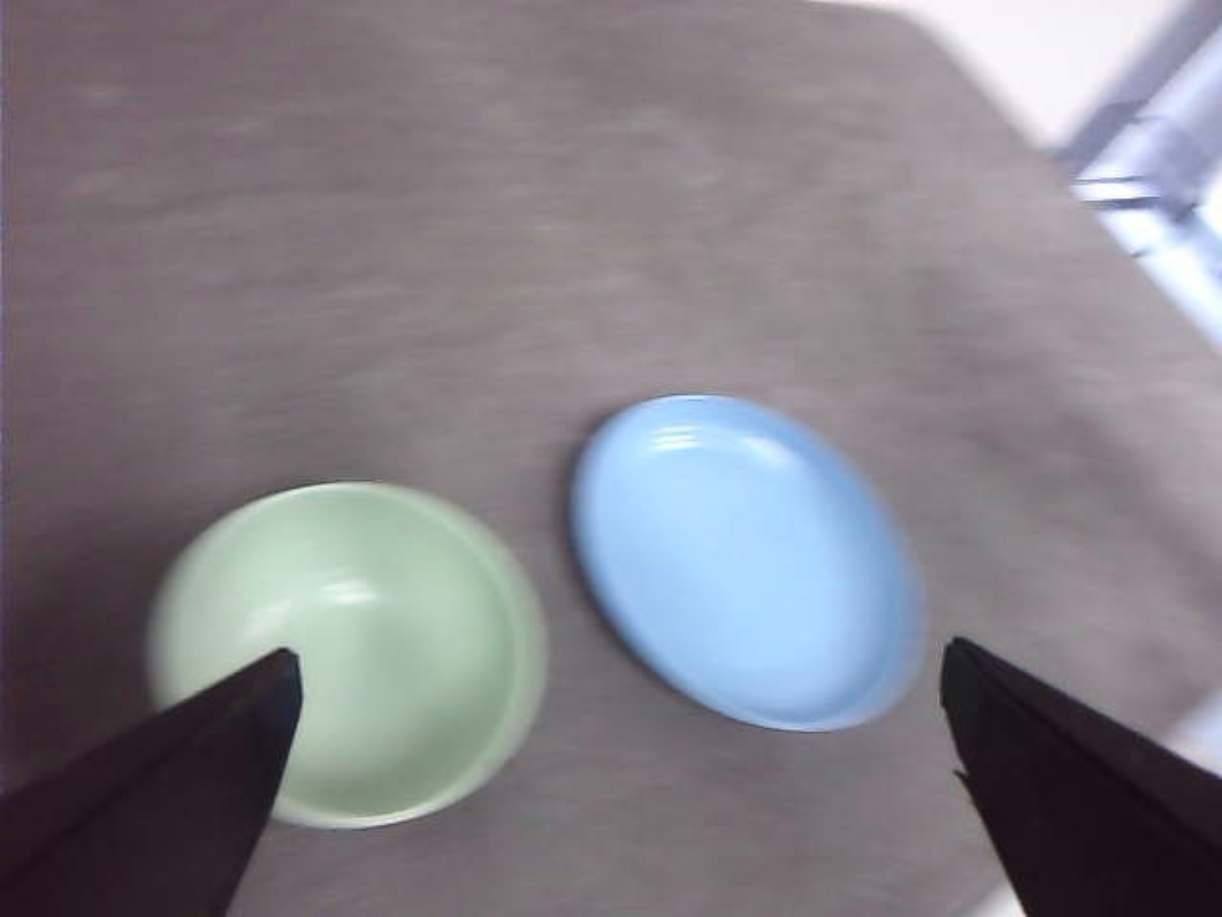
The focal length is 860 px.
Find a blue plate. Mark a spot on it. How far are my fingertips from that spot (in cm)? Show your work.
Where the fingertips would meet: at (632, 667), depth ≈ 12.3 cm
Blue plate: at (739, 554), depth ≈ 49.4 cm
Forward = object depth - fingertip depth = 49.4 - 12.3 = 37.1 cm
Right of the fingertips ≈ 6.4 cm
Down from the fingertips ≈ 2.5 cm
Total distance = √(forward² + right² + down²) = √(37.1² + 6.4² + 2.5²) = 37.7 cm
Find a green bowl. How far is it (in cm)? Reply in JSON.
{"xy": [405, 610], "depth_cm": 39.6}
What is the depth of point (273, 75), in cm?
56.7
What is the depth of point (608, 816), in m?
0.390
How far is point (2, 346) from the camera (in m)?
0.398
